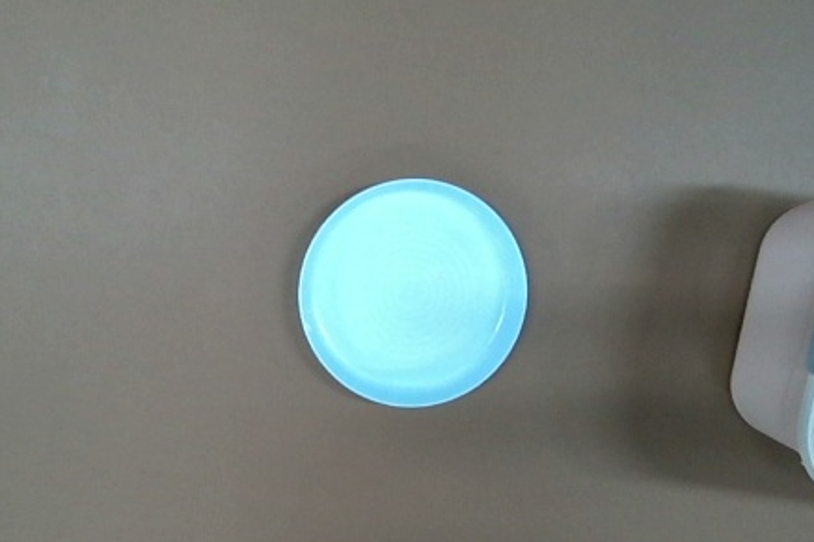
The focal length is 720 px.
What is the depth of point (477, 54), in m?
0.581
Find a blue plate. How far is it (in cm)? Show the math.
Position in the image: (414, 278)
Edge pixels: (332, 374), (494, 212)
Apparent size = sqrt((494 - 332)^2 + (374 - 212)^2) = 229 px
Actual size: about 18.7 cm
Depth = focal length * actual size / apparent size = 720 * 18.7 / 229 = 58.8 cm
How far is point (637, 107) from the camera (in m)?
0.589
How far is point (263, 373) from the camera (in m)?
0.612
